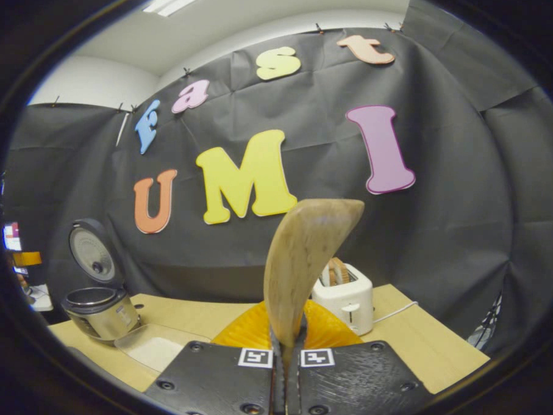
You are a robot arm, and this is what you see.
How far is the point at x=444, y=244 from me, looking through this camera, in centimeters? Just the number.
43
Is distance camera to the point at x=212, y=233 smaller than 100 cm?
yep
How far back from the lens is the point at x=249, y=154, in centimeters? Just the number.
65
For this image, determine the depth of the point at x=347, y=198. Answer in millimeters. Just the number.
537
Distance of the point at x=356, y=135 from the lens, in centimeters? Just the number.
53
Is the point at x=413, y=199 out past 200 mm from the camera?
yep
